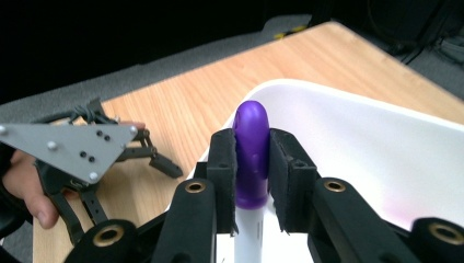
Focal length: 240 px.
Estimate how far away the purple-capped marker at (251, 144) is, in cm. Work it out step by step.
True size ≈ 4.7 cm
Edges: (250, 101), (253, 208)
Size in the image = √((253 − 250)² + (208 − 101)²) = 107 px
Distance from the camera = focal length × true size ÷ size in the image = 240 × 4.7 ÷ 107 = 10.5 cm
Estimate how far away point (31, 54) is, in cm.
115.3
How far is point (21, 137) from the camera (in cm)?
15.8
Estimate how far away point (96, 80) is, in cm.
137.4
